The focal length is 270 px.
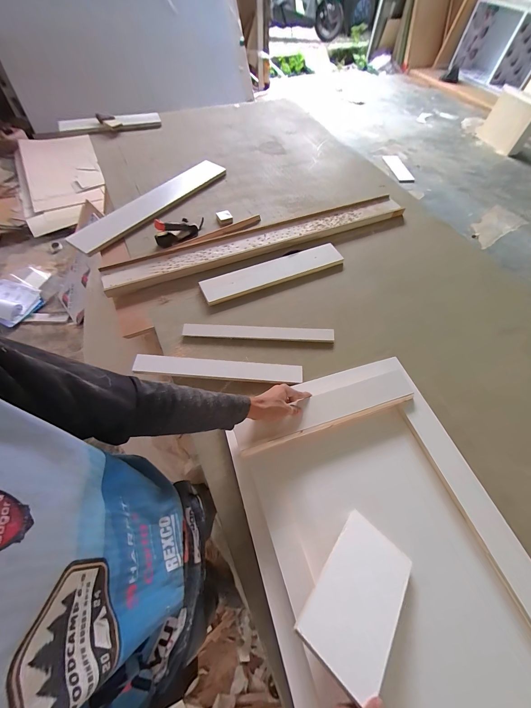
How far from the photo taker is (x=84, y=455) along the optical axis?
0.888 ft

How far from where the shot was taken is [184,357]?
0.740 metres

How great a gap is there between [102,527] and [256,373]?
47.6cm

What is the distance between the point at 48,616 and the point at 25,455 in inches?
4.55

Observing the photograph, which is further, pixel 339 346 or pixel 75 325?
pixel 75 325

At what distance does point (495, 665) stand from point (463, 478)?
0.294 metres

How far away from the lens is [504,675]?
462 mm

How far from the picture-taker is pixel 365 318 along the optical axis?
0.844 m

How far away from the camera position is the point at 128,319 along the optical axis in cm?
79.9

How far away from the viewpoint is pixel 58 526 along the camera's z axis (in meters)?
0.220

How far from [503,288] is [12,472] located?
3.840 feet

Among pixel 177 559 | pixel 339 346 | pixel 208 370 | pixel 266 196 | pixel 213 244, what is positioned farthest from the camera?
pixel 266 196

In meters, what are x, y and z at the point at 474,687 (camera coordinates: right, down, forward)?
(0.356, 0.568, 0.467)

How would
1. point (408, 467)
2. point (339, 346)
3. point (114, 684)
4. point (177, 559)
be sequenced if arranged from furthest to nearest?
point (339, 346) → point (408, 467) → point (177, 559) → point (114, 684)

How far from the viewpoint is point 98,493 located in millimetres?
283

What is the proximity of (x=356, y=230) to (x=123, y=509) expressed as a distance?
3.601 ft

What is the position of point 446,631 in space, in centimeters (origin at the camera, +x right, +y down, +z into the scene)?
(33.7, 51.5, 51.1)

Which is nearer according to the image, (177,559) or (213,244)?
(177,559)

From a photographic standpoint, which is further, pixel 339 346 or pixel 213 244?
pixel 213 244

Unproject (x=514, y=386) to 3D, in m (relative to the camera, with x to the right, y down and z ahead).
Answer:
(0.673, 0.087, 0.743)

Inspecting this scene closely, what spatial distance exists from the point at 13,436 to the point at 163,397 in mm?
227

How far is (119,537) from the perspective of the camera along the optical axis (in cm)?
30.8

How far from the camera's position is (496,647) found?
0.479 meters
